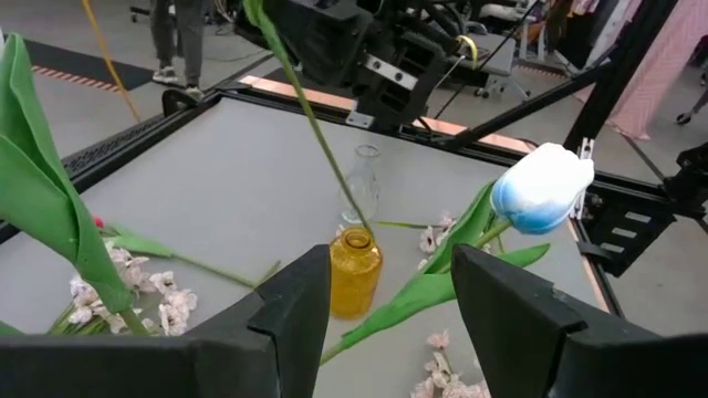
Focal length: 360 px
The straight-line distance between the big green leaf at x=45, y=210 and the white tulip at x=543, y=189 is 0.19 meters.
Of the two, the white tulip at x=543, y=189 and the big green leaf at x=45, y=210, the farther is the white tulip.
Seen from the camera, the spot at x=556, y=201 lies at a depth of 0.16 meters.
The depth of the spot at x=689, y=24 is 3.14 meters.
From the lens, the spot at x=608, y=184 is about 0.73 meters away.
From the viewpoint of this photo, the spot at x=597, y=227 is 0.75 meters away.
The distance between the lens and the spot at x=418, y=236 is 0.52 meters.
